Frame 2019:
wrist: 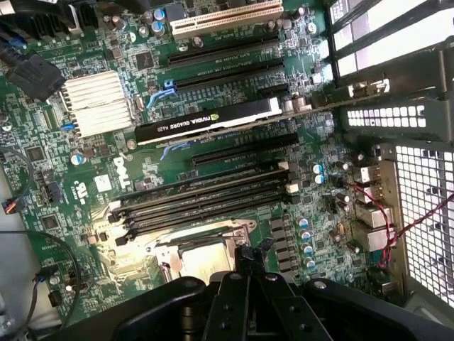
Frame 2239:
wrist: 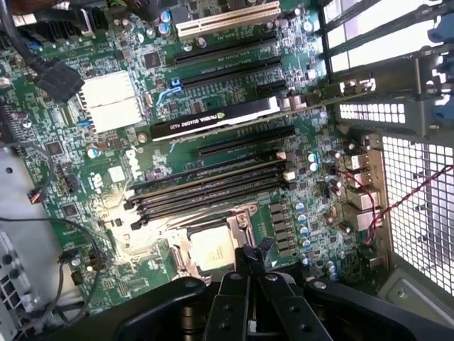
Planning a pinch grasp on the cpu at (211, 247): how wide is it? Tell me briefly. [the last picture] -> Somewhere near 1.8 in.
